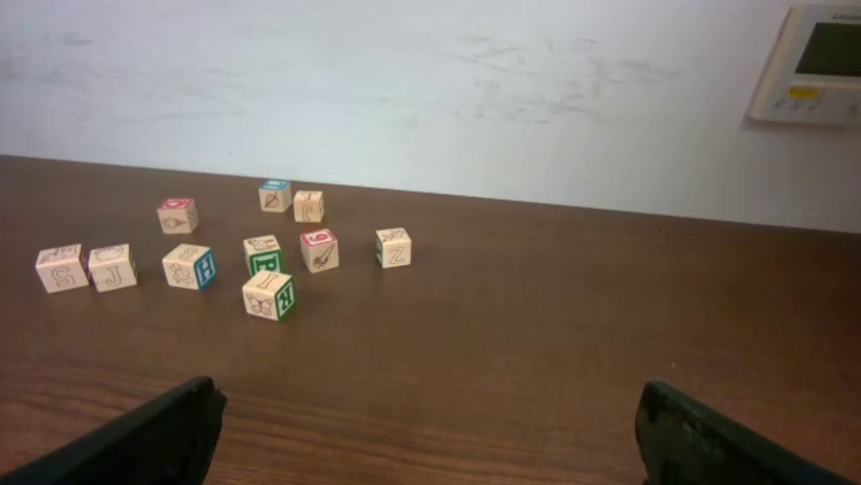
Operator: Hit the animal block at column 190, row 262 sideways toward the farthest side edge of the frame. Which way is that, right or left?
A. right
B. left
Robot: A.
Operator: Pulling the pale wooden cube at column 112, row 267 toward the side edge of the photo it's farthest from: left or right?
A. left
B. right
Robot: B.
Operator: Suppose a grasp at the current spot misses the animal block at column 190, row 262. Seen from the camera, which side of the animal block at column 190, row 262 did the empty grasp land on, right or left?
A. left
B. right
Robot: B.
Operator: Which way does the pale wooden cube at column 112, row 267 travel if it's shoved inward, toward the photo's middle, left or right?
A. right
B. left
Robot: A.
